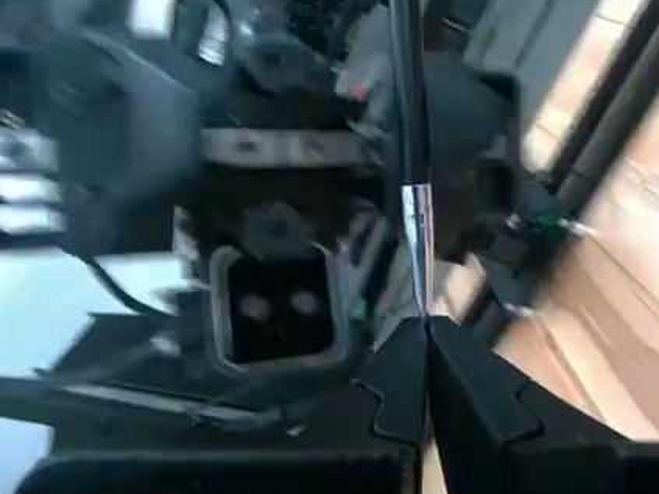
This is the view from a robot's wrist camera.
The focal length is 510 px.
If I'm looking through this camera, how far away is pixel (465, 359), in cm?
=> ~8.0 centimetres.
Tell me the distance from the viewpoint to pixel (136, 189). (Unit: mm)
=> ~151 millimetres.
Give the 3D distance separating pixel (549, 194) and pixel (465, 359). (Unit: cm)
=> ~50.1 centimetres.
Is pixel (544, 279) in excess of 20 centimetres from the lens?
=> Yes.
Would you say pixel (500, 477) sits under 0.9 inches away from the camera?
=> No.
